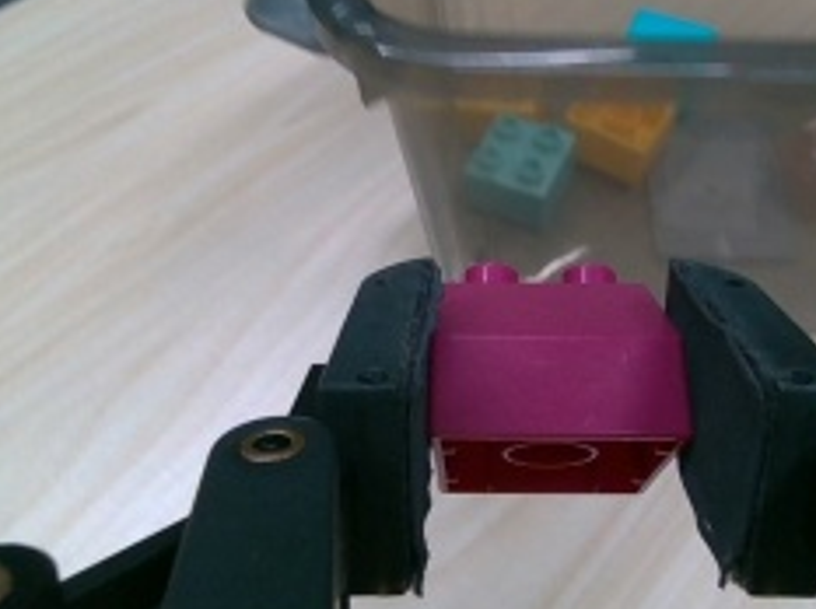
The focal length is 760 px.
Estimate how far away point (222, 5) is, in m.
0.37
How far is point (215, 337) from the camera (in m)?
0.26
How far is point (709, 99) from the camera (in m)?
0.14
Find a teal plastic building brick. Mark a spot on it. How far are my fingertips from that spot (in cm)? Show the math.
Where the fingertips would meet: pixel (551, 337), depth ~ 11.4 cm
Teal plastic building brick: pixel (520, 166), depth ~ 18.2 cm
Ahead = object depth - fingertip depth = 18.2 - 11.4 = 6.8 cm
Right of the fingertips ~ -0.2 cm
Down from the fingertips ~ -3.6 cm
Total distance = sqrt(ahead**2 + right**2 + down**2) = sqrt(6.8**2 + (-0.2)**2 + (-3.6)**2) = 7.7 cm
